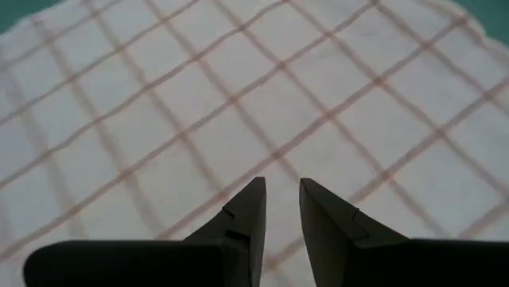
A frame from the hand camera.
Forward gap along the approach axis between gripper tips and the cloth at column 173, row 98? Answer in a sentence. Only counting the approach direction, the cloth at column 173, row 98 is forward of the fingertip plane by 16.3 cm.
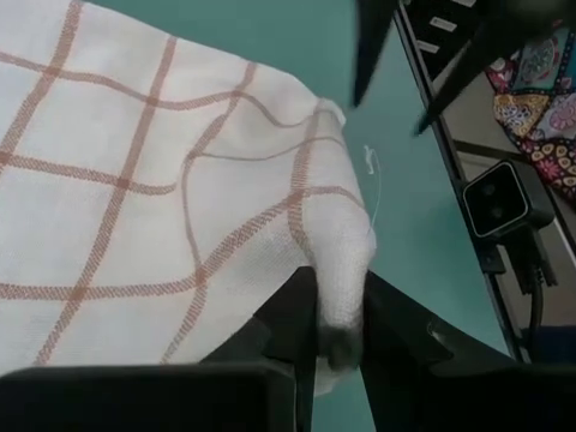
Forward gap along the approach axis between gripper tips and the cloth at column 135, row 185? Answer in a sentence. Only counting the approach direction, the cloth at column 135, row 185 is forward of the fingertip plane by 9.8 cm.
